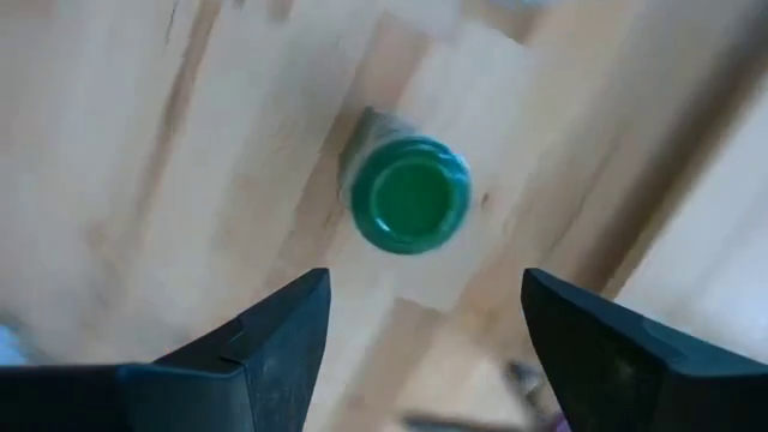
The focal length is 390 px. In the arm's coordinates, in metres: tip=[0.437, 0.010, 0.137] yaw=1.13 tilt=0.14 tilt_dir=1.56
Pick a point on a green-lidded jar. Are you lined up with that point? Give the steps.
Green-lidded jar: at (403, 175)
Where the gripper would land: (407, 238)
Offset right in the picture ≈ -0.002 m
Offset up in the picture ≈ 0.023 m
Picture right, in the arm's axes = (cos(yaw), sin(yaw)) = (cos(1.13), sin(1.13)) = (0.427, 0.904)
Picture up, in the arm's axes = (-sin(yaw), cos(yaw)) = (-0.904, 0.427)
Move = offset right × picture right + offset up × picture up = -0.002 × (0.427, 0.904) + 0.023 × (-0.904, 0.427) = (-0.022, 0.008) m
New position = tip + move = (0.437, 0.010) + (-0.022, 0.008) = (0.415, 0.018) m
Length of the move = √((-0.022)² + 0.008²) = 0.023 m
Lined up (within 0.02 m)? 0.023 ≥ 0.02, so no
